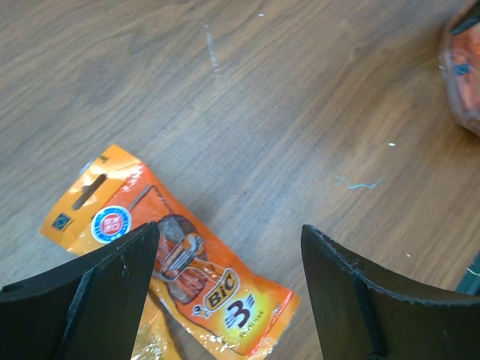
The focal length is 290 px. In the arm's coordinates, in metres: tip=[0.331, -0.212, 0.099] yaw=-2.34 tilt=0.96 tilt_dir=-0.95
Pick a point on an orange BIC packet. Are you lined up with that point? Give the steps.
Orange BIC packet: at (237, 311)
Going straight down, the gripper lands at: (205, 223)
Offset right in the image ≈ 0.020 m
Offset up in the image ≈ -0.061 m
Image right, in the arm's axes = (cos(yaw), sin(yaw)) = (cos(-2.34), sin(-2.34)) = (-0.696, -0.718)
Image up, in the arm's axes = (-sin(yaw), cos(yaw)) = (0.718, -0.696)
Move = offset right × image right + offset up × image up = 0.020 × (-0.696, -0.718) + (-0.061) × (0.718, -0.696) = (-0.058, 0.028) m
Goal = tip + move = (0.331, -0.212) + (-0.058, 0.028) = (0.273, -0.184) m
Distance to move = √((-0.058)² + 0.028²) = 0.064 m
Lined up (within 0.02 m)? 0.064 ≥ 0.02, so no
